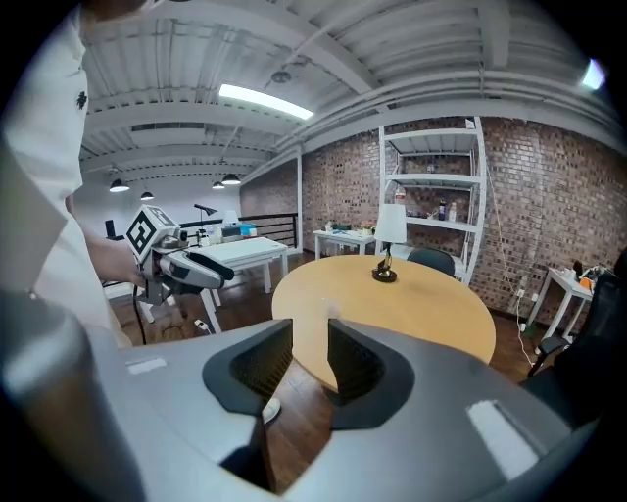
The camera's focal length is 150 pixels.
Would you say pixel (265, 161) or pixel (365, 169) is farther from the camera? Pixel (265, 161).
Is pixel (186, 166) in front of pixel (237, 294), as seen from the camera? No.
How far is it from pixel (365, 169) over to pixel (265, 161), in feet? 11.4ft.
